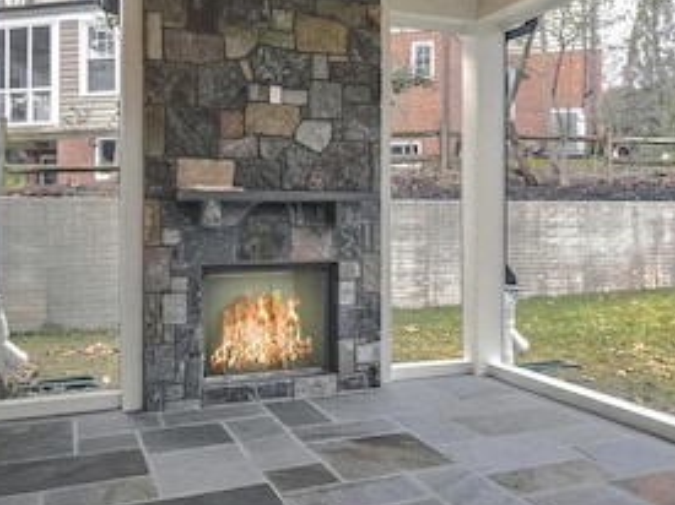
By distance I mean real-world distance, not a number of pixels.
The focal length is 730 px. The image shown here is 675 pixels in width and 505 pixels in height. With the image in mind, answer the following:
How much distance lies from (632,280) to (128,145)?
10.0 ft

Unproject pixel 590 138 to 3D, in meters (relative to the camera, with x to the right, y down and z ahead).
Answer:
(1.58, -0.71, 4.38)

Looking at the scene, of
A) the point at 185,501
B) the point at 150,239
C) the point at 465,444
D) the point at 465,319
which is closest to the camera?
the point at 185,501

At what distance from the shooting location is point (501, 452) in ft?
11.3

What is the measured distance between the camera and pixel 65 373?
4.46 m

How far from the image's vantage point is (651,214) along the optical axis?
4.07m

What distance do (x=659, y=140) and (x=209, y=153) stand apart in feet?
8.43

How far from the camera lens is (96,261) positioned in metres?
4.38

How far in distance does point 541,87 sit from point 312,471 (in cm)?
295

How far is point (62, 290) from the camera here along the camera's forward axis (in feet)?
14.4

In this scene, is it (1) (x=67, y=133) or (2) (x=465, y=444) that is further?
(1) (x=67, y=133)

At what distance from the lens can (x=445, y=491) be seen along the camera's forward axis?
298 cm

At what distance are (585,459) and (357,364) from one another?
1749mm

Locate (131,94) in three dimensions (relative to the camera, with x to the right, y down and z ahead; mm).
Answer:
(-1151, -901, 4210)

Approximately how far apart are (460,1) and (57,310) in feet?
10.8

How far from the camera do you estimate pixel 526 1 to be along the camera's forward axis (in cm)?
446

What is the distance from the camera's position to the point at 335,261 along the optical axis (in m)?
4.67

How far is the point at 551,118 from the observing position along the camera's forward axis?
184 inches

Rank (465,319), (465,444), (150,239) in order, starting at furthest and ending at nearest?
(465,319) → (150,239) → (465,444)

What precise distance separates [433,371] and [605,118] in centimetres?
204

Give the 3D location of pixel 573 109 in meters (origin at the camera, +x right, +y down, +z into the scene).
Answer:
(1.51, -0.92, 4.50)

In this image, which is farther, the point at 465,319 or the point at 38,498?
the point at 465,319

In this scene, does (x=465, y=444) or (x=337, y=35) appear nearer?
(x=465, y=444)
